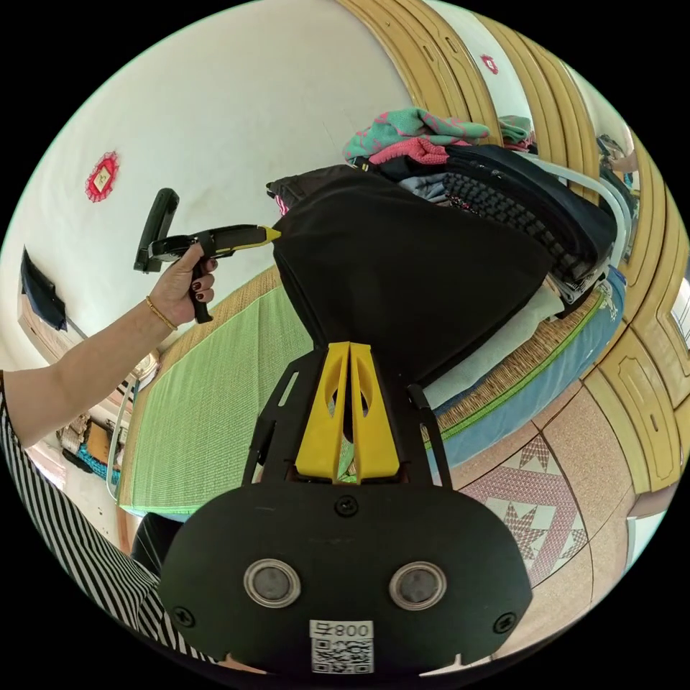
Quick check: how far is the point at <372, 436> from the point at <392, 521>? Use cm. 3.2 centimetres
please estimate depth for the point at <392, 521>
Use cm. 4.0 centimetres
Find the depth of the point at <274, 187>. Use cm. 48.0 centimetres
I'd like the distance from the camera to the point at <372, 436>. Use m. 0.070 metres
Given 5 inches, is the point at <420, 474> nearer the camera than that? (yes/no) Yes
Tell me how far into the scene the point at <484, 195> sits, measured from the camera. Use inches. 10.3 inches
